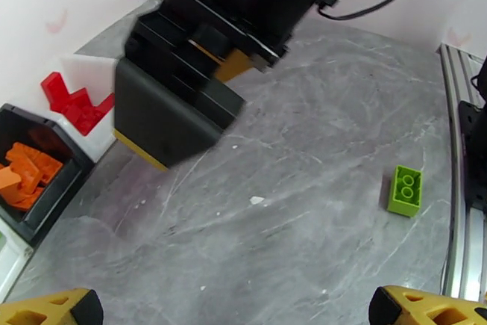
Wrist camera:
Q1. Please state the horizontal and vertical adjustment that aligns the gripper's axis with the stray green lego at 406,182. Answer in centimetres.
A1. 17.9 cm to the right, then 7.7 cm down

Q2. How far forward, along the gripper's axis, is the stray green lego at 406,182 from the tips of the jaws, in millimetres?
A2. Around 190 mm

